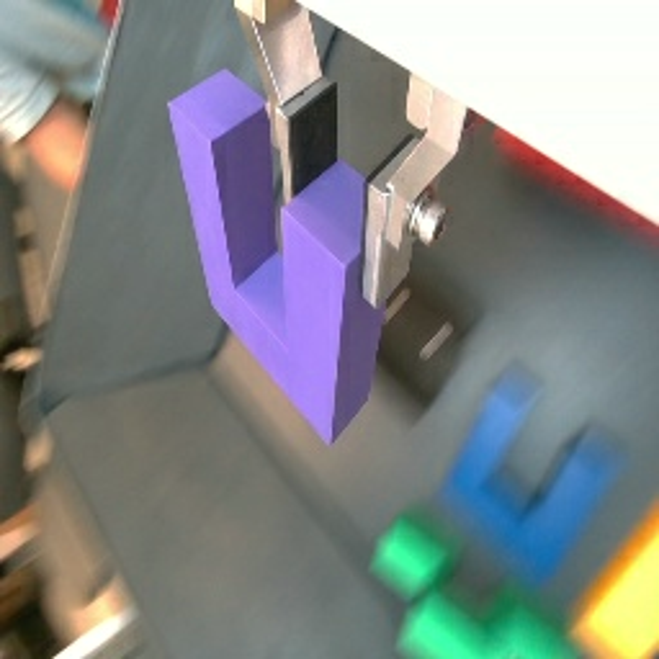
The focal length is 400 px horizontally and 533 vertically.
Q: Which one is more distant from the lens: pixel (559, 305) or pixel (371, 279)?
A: Pixel (559, 305)
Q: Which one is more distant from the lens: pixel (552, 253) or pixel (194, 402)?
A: Pixel (194, 402)
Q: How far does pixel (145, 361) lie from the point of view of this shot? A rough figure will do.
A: 21 in
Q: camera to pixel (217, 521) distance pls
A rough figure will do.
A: 19 in
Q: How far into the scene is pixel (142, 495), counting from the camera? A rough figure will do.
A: 19 in
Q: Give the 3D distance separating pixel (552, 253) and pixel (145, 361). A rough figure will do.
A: 19 in
